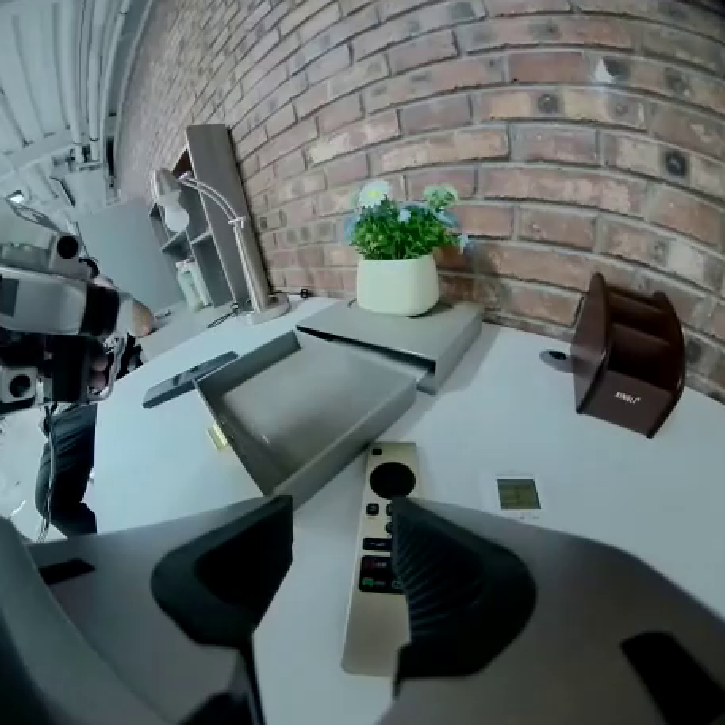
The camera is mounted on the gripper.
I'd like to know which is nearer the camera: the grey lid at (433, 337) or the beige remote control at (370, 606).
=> It looks like the beige remote control is nearer.
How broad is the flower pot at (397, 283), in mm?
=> Something like 74 mm.
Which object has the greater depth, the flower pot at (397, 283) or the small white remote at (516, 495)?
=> I'd go with the flower pot.
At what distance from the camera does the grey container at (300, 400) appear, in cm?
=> It's 29.2 cm away.
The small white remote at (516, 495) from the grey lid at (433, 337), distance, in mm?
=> Estimated: 192 mm.
